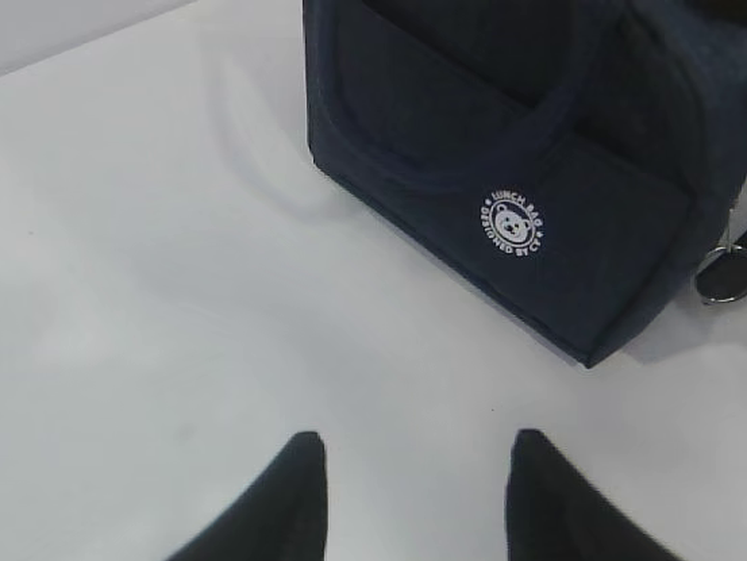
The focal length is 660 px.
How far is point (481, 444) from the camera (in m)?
0.325
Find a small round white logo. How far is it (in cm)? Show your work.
Pixel: (511, 219)
Edge pixels: (487, 198), (538, 249)
Size in the image = √((538 − 487)² + (249 − 198)²) = 72 px
Physical size ≈ 3.0 cm
Distance from the camera = focal length × physical size ÷ size in the image = 660 × 3.0 ÷ 72 = 27.5 cm
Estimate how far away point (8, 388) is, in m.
0.348
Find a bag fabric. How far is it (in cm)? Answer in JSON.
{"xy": [565, 148], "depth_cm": 23.7}
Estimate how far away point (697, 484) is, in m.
0.314
